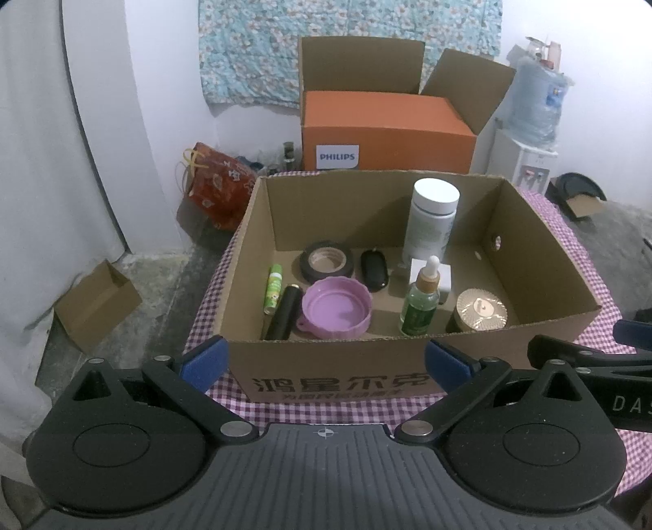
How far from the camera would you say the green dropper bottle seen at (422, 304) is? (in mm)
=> roughly 261 mm
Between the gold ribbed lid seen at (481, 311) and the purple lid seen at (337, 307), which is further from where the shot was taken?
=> the purple lid
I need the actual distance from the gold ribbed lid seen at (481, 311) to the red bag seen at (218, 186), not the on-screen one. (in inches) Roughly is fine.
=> roughly 36 in
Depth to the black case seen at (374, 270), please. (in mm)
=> roughly 349 mm
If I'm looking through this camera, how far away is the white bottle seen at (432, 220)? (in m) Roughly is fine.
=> roughly 0.31 m
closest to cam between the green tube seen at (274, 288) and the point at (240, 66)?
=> the green tube seen at (274, 288)
